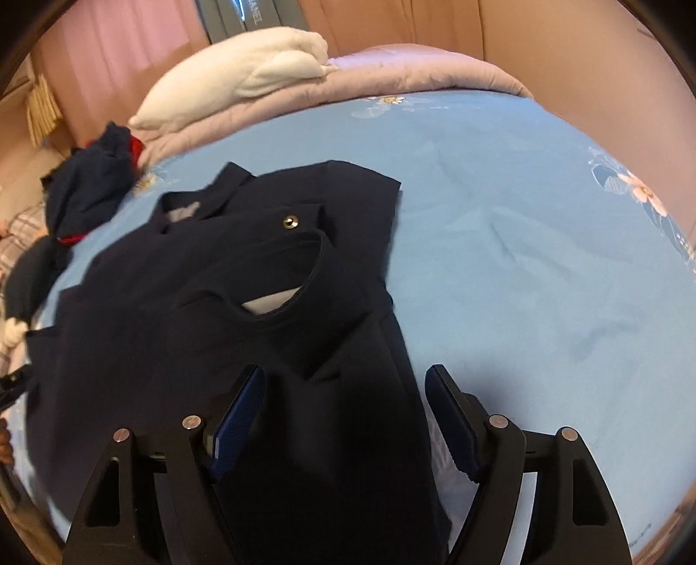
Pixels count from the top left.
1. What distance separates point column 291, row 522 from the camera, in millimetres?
~96 millimetres
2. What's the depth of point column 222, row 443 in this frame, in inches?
~2.6 inches
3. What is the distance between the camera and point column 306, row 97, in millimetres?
~474 millimetres
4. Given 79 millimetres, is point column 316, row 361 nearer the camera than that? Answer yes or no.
no
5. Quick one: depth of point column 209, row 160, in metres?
~0.433 metres
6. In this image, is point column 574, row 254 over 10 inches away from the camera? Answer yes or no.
no
